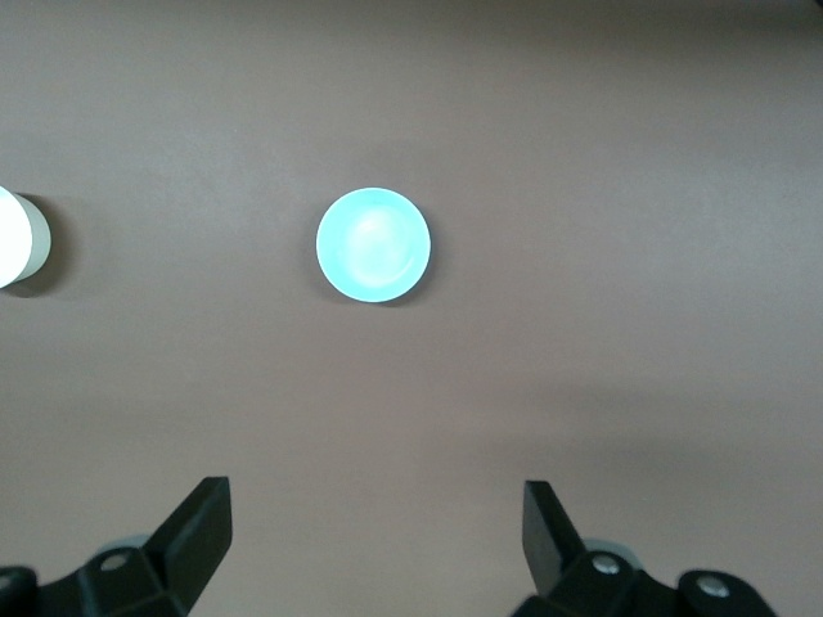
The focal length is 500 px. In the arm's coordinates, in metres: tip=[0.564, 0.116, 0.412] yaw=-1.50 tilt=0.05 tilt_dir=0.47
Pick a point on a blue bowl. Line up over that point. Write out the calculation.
Blue bowl: at (373, 246)
Going straight down, the gripper lands at: (409, 337)
Offset right in the image ≈ -0.039 m
Offset up in the image ≈ 0.105 m
Image right, in the arm's axes = (cos(yaw), sin(yaw)) = (cos(-1.50), sin(-1.50)) = (0.071, -0.997)
Image up, in the arm's axes = (-sin(yaw), cos(yaw)) = (0.997, 0.071)
Move = offset right · image right + offset up · image up = -0.039 · (0.071, -0.997) + 0.105 · (0.997, 0.071) = (0.102, 0.046) m
New position = tip + move = (0.564, 0.116) + (0.102, 0.046) = (0.666, 0.162) m
Length of the move = √(0.102² + 0.046²) = 0.112 m
Lined up before the move (within 0.02 m)? 0.112 ≥ 0.02, so no
